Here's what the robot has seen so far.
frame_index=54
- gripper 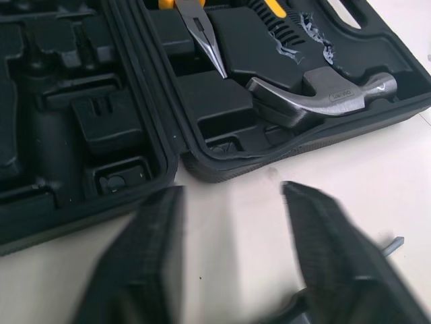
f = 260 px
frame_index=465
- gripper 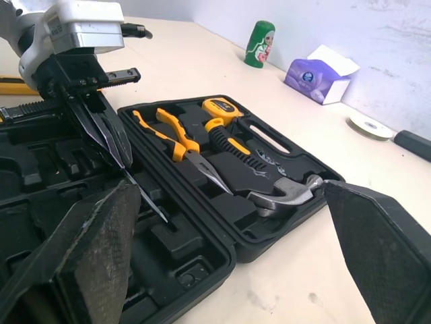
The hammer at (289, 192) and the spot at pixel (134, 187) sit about 205 millimetres from each other.
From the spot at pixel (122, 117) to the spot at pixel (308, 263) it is 248 millimetres.
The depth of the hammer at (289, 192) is 272 millimetres.
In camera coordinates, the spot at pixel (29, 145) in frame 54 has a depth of 124 millimetres.
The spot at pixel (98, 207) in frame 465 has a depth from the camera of 71 millimetres.
